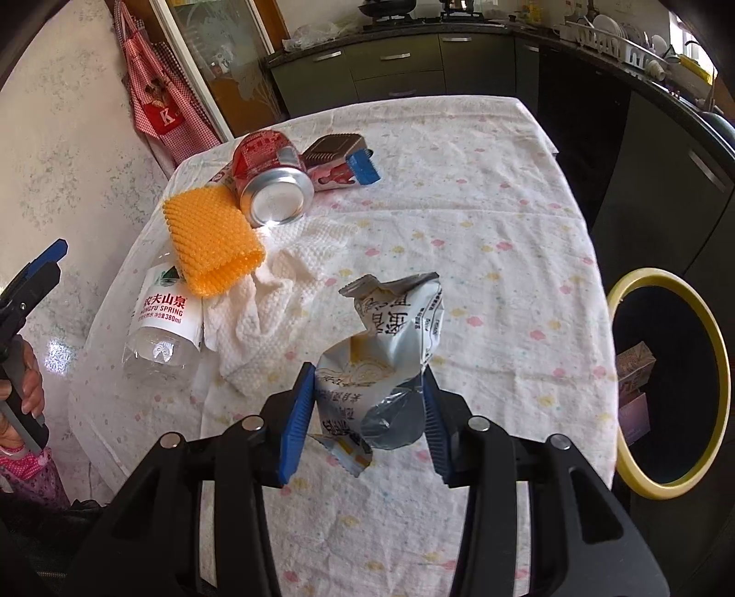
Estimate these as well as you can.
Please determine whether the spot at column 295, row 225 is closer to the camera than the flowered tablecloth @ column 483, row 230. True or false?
false
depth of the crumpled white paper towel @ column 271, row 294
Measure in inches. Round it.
8 inches
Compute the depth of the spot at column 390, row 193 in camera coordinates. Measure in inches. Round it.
9 inches
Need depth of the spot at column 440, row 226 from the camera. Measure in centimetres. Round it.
21 centimetres
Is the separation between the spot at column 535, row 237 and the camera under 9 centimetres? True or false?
false
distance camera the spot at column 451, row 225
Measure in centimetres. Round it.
20 centimetres
